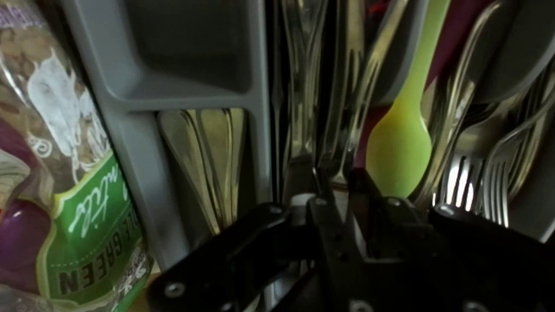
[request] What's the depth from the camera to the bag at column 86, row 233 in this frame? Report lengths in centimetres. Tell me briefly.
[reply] The bag at column 86, row 233 sits about 14.0 cm away.
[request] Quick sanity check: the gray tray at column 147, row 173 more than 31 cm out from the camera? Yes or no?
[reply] no
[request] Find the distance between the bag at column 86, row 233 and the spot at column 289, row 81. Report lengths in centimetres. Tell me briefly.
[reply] Around 11.8 cm.
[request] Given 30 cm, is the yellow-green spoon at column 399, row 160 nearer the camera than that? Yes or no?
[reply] yes
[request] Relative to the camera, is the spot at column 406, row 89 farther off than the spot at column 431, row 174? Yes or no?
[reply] no
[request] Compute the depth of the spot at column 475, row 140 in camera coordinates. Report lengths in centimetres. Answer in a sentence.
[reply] The camera is 19.3 cm from the spot at column 475, row 140.
